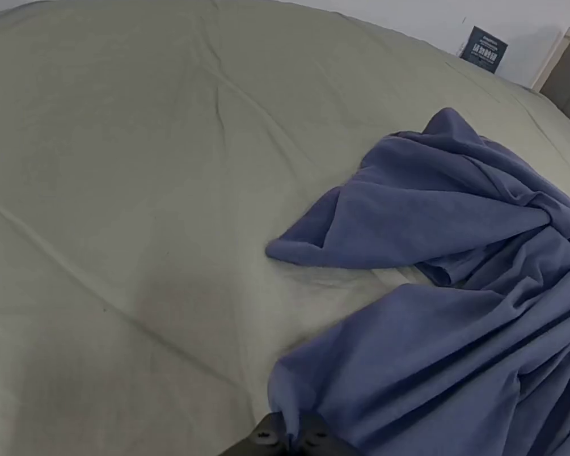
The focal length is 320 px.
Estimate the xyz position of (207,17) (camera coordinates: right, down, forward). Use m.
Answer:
(-0.126, -0.349, 0.455)

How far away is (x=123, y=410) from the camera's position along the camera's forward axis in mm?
102

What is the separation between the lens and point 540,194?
19.5 cm

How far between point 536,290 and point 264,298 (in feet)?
0.56

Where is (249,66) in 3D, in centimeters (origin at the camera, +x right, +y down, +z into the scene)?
(-3.9, -17.6, 32.5)

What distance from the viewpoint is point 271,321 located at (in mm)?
144

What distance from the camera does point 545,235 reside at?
186 mm

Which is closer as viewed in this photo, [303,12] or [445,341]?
[445,341]

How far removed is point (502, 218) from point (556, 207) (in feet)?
0.20

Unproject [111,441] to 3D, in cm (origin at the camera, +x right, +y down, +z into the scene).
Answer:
(-6.8, 7.9, 9.3)

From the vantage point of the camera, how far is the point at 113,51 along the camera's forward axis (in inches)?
12.23

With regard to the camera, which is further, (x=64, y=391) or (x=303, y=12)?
(x=303, y=12)

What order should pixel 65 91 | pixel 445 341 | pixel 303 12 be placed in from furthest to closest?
pixel 303 12 → pixel 65 91 → pixel 445 341

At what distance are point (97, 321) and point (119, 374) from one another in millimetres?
27

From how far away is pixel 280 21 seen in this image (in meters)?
0.51

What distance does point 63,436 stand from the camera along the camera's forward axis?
0.09m

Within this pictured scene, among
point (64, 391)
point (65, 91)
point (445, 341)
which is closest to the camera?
point (64, 391)

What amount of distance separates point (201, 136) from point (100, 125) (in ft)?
0.26

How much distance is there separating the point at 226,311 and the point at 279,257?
4.2 centimetres

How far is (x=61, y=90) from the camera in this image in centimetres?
24.1

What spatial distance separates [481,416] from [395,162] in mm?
181

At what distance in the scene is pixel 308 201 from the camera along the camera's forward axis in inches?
7.91

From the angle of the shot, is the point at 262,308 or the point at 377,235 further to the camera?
the point at 377,235
